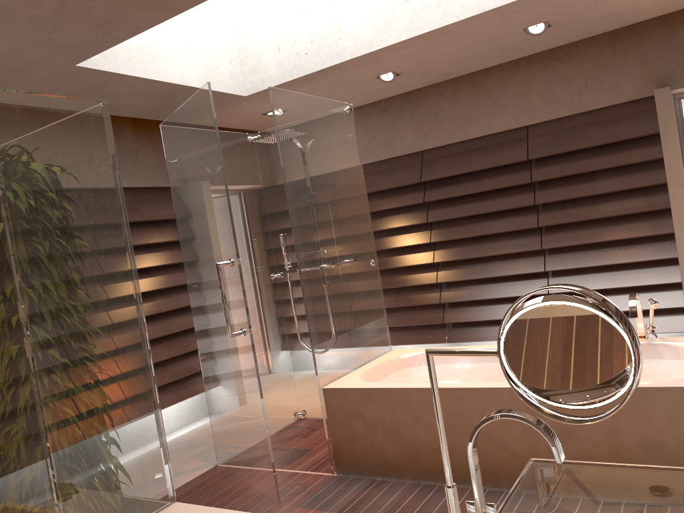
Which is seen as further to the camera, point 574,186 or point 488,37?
point 574,186

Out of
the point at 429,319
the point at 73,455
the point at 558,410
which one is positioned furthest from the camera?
the point at 429,319

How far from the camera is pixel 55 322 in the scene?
152 centimetres

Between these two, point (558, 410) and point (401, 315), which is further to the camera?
point (401, 315)

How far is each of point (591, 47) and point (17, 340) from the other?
15.1 feet

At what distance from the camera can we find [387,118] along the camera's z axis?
222 inches

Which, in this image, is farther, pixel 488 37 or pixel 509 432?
pixel 488 37

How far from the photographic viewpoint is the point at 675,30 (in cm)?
436

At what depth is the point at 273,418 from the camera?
14.1 feet

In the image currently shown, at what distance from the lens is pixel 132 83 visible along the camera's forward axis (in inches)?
149

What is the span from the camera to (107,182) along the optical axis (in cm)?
170

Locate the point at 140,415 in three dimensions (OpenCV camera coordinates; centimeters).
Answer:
(-58, 45, 170)

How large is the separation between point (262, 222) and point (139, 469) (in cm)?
291

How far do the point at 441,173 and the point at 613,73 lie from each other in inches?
61.9

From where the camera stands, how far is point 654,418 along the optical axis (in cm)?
244

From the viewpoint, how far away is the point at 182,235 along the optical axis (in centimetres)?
370

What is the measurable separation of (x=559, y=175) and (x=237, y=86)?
2.65 meters

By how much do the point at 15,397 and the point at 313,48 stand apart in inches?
129

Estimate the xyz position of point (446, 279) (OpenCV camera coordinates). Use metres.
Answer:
(0.96, 0.21, 5.44)

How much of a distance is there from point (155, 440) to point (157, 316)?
10.8ft

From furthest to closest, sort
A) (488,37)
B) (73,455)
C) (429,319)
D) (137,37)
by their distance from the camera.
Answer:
1. (429,319)
2. (488,37)
3. (137,37)
4. (73,455)

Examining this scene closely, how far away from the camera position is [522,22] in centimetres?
383

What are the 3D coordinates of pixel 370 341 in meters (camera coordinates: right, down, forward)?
(0.18, 0.55, 3.85)
